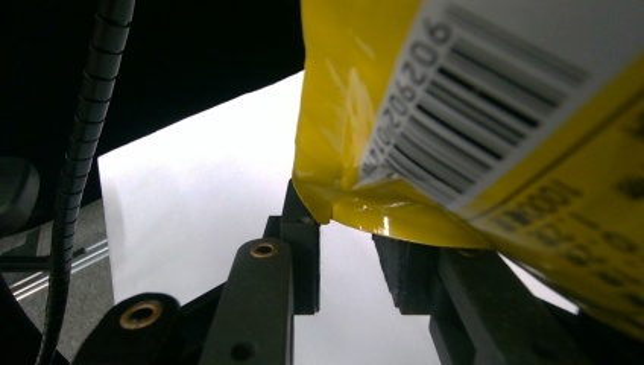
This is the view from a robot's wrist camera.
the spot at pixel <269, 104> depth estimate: 15 inches
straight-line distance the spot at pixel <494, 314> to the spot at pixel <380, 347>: 6 inches
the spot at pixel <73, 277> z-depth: 44 inches
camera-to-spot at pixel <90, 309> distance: 41 inches
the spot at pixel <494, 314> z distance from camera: 2 inches
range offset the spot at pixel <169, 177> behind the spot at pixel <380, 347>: 5 inches
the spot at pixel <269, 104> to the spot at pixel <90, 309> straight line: 41 inches
